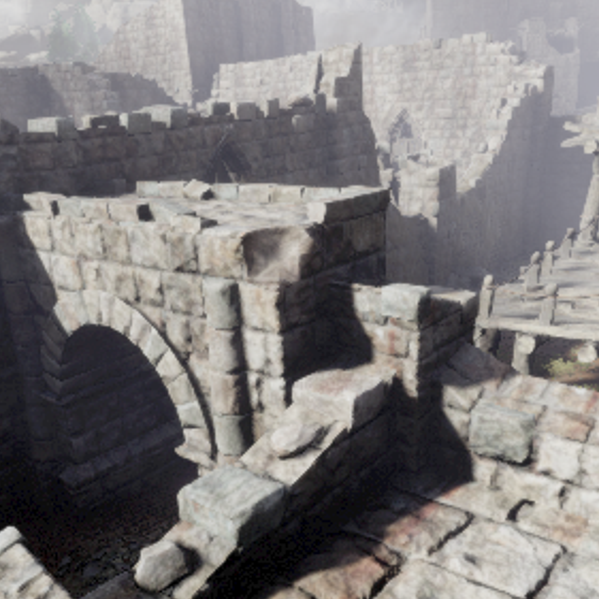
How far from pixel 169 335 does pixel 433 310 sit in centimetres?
319

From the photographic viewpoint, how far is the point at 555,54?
263ft

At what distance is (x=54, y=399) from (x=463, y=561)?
6.68 m

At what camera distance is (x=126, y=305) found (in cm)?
847

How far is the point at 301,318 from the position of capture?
7297 millimetres

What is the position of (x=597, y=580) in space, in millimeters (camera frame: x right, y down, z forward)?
(2537, 2401, 5717)

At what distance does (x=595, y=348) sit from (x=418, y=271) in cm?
1091

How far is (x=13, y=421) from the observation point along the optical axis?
10.8 m

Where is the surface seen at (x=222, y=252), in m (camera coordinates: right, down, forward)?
(-0.82, -0.49, 7.29)

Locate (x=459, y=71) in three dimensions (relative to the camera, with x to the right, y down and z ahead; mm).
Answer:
(6882, -9797, 30567)

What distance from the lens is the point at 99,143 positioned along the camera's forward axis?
11.6m

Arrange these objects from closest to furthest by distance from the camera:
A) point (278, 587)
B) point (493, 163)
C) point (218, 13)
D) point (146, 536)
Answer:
point (278, 587), point (146, 536), point (493, 163), point (218, 13)

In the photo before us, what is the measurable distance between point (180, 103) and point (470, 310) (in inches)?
1364

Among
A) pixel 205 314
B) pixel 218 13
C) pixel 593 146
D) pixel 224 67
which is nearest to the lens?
pixel 205 314

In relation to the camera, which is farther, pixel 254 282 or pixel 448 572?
pixel 254 282

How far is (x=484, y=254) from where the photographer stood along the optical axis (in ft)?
88.0

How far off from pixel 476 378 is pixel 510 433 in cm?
81

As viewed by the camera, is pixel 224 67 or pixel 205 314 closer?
pixel 205 314

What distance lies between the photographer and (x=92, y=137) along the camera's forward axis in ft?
37.5

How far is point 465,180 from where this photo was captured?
84.0ft

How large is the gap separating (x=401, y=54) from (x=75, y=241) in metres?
26.2

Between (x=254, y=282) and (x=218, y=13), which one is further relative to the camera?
(x=218, y=13)

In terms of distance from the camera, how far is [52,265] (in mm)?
9548
